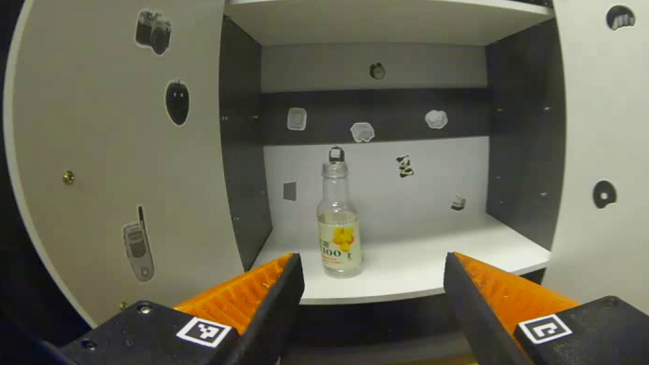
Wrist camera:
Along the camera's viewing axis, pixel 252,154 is 0.51 metres out.
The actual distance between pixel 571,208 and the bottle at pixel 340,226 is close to 0.33 metres.
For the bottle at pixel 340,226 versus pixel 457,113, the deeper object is pixel 457,113.
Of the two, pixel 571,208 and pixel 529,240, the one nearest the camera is pixel 571,208.
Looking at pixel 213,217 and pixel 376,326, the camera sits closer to pixel 213,217.
